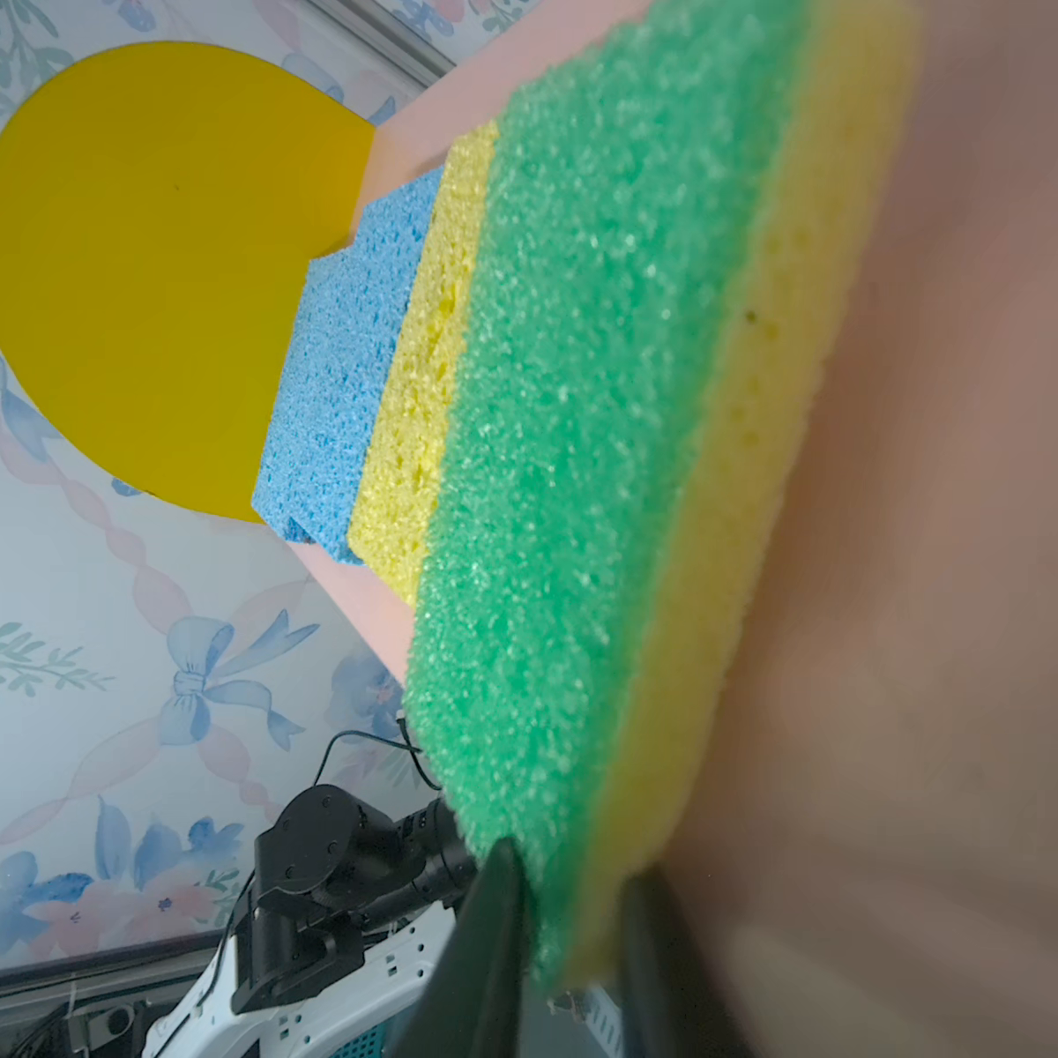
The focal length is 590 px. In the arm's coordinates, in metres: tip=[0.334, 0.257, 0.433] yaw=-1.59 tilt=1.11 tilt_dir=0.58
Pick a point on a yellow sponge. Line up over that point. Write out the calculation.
Yellow sponge: at (405, 453)
Where the gripper would land: (562, 868)
Error right in the image ≈ -0.061 m
Error up in the image ≈ 0.092 m
Image right, in the arm's axes = (cos(yaw), sin(yaw)) = (cos(-1.59), sin(-1.59)) = (-0.019, -1.000)
Image up, in the arm's axes = (-sin(yaw), cos(yaw)) = (1.000, -0.019)
Move = error right × image right + error up × image up = -0.061 × (-0.019, -1.000) + 0.092 × (1.000, -0.019) = (0.093, 0.059) m
Target = tip + move = (0.334, 0.257) + (0.093, 0.059) = (0.427, 0.316) m
Length of the move = √(0.093² + 0.059²) = 0.110 m
Already lined up (within 0.02 m)? 0.110 ≥ 0.02, so no
